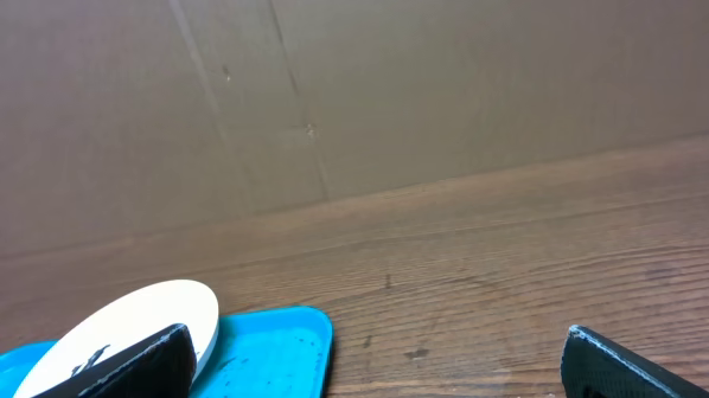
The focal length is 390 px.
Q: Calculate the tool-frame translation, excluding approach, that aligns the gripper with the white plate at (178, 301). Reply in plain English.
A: The gripper should go 22 cm to the left and 20 cm down.
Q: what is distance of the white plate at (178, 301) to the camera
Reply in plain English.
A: 42 cm.
